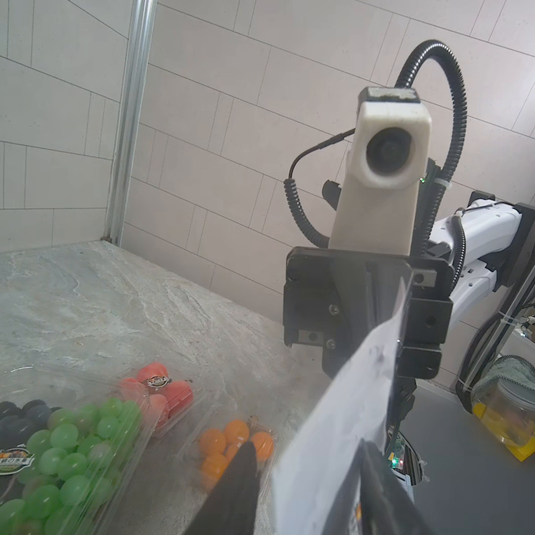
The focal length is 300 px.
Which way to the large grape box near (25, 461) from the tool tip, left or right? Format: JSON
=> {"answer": "left"}
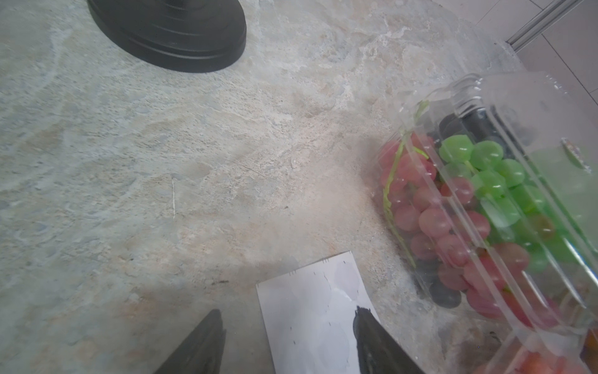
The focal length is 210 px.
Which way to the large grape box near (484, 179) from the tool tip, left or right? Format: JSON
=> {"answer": "right"}
